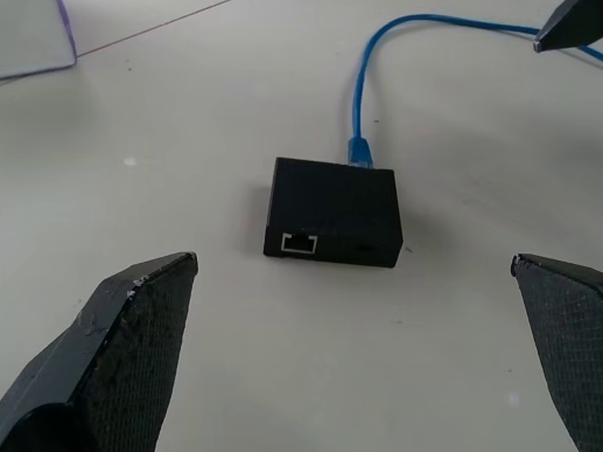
depth at the point at <572, 401>	7.8 cm
est. distance the point at <43, 423> to the small black box @ <334, 210>	14.5 cm
